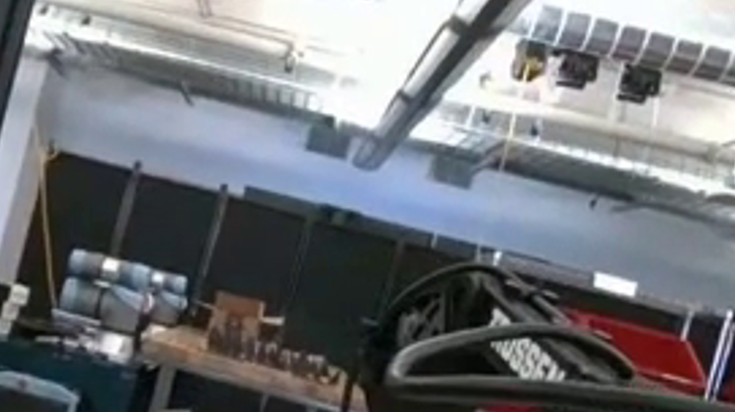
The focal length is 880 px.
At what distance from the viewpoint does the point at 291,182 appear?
4858 mm

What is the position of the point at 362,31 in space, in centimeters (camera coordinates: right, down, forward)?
(-5.1, -83.8, 443.6)

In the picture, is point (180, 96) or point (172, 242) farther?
point (180, 96)

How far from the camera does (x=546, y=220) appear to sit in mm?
5030

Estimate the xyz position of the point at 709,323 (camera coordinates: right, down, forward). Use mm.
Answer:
(1522, 555, 4383)

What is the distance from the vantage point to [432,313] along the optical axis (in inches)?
21.73

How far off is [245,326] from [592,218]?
2.647m

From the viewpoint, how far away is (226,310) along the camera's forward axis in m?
2.994

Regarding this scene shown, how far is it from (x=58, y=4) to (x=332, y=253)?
6.244 ft

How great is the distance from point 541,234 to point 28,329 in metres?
3.132

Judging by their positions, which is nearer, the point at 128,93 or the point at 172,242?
the point at 172,242

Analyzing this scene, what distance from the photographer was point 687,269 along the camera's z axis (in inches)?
199.33

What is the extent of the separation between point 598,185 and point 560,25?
1409mm

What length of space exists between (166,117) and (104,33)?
1.914ft

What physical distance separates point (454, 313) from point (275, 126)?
14.639 ft

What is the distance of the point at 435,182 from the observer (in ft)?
16.404

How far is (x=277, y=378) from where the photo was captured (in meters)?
2.681

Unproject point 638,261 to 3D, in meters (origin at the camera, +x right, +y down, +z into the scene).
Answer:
(1.390, 0.310, 5.029)

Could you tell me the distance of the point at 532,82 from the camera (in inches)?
177.28

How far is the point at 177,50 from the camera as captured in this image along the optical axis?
4.547m
